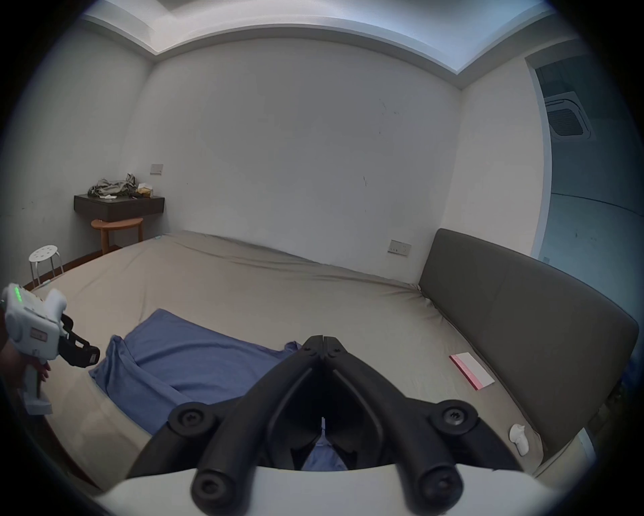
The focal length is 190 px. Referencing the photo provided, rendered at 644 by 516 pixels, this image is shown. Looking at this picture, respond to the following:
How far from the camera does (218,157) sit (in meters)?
1.182

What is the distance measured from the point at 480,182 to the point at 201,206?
202.4 cm

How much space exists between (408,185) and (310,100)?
94.2 centimetres

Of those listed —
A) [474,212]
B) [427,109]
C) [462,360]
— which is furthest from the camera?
[427,109]

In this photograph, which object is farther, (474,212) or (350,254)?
(350,254)

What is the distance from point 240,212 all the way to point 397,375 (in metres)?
1.363

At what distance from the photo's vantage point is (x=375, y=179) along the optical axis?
48.55 inches

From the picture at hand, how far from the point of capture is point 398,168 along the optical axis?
1.204 metres

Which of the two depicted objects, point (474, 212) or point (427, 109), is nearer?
point (474, 212)

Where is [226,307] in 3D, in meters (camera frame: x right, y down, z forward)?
(-0.347, 0.179, 0.629)

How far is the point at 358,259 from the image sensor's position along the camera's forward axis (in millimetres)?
1400

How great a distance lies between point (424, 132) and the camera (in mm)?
1113

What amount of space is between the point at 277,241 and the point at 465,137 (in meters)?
1.701

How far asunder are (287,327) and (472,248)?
3.415ft

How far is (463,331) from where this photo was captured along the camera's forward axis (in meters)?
0.781

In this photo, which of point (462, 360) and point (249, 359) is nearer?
point (249, 359)

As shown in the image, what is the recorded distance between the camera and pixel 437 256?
1.209 meters

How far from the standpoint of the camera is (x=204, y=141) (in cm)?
113.8

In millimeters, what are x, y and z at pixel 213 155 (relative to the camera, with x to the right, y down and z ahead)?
(-832, -791, 1177)

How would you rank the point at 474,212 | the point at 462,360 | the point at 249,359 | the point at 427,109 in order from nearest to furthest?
the point at 249,359 < the point at 462,360 < the point at 474,212 < the point at 427,109

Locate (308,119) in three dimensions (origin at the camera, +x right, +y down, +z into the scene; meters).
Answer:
(-0.090, -0.979, 1.112)

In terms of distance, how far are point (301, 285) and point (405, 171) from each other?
1073mm

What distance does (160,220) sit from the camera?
1314 mm
